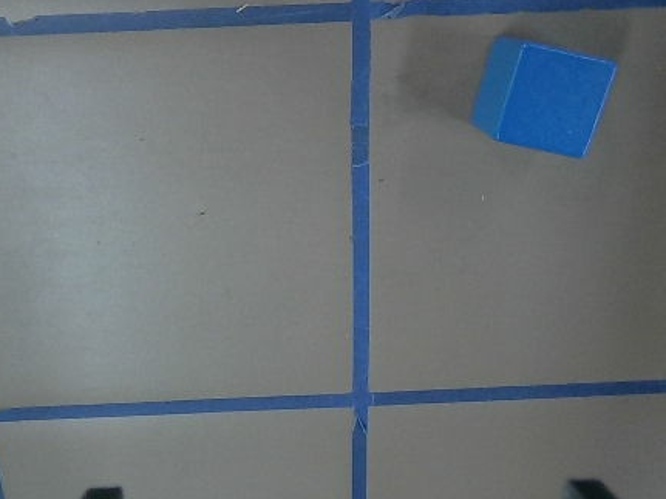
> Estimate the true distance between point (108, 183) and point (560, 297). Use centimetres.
About 27.9 cm
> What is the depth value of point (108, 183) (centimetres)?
About 40.4 cm
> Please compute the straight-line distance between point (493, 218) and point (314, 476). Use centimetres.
About 20.7 cm
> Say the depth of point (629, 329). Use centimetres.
About 46.2 cm
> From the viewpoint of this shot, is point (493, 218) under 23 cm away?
No
